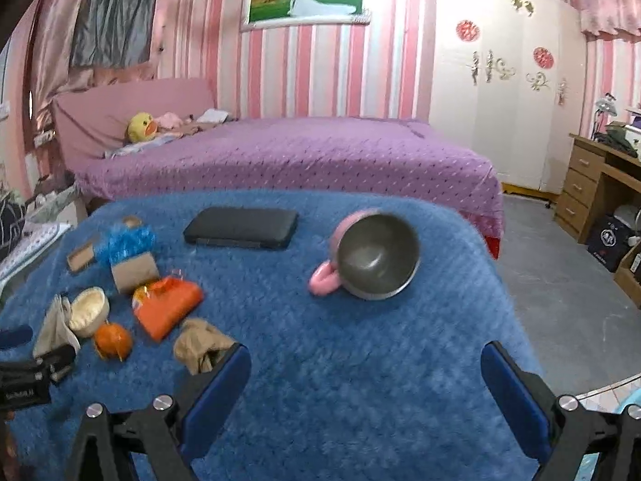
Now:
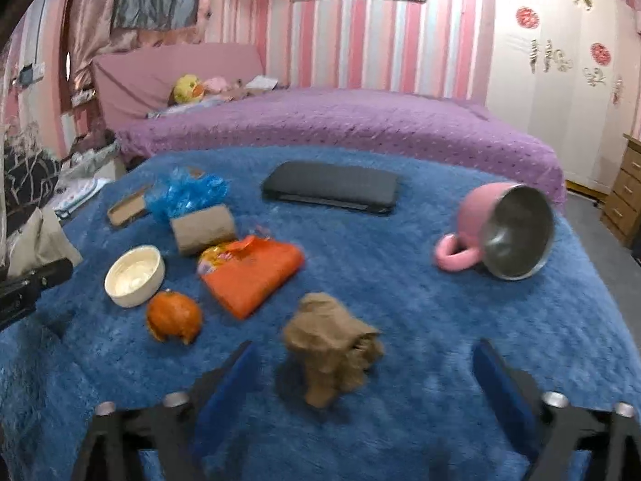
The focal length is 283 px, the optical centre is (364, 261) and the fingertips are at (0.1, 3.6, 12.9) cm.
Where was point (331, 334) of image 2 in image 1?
[194, 346]
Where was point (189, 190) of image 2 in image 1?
[125, 241]
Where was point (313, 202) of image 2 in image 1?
[222, 243]
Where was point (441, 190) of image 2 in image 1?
[332, 221]
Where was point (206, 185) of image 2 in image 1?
[137, 236]
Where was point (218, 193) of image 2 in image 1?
[147, 242]
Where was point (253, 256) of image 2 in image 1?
[167, 293]
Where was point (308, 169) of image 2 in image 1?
[220, 214]
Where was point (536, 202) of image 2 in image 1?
[396, 225]
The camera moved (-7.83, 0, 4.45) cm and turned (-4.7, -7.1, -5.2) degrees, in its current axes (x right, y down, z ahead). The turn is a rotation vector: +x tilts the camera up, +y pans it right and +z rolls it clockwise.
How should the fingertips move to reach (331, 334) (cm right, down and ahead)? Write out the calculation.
Match in image 1: (194, 346)
Lens distortion: too large to triangulate
Depth by eye ≈ 12.5 cm
Right of the camera ≈ -1.5 cm
Down from the camera ≈ 3.4 cm
Offset = (right, down, depth) − fingertips = (-1.5, 3.4, 12.5) − (0.1, 3.6, 12.9) = (-1.6, -0.2, -0.4) cm
If I closed now, would that point be between the fingertips? yes
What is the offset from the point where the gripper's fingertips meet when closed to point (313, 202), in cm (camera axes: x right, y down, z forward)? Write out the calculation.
Match in image 1: (222, 243)
Lens distortion: too large to triangulate
Depth by eye ≈ 29.2 cm
Right of the camera ≈ -5.4 cm
Down from the camera ≈ -6.3 cm
Offset = (right, down, depth) − fingertips = (-5.4, -6.3, 29.2) − (0.1, 3.6, 12.9) = (-5.5, -9.9, 16.3) cm
If I closed now, would that point be between the fingertips? no
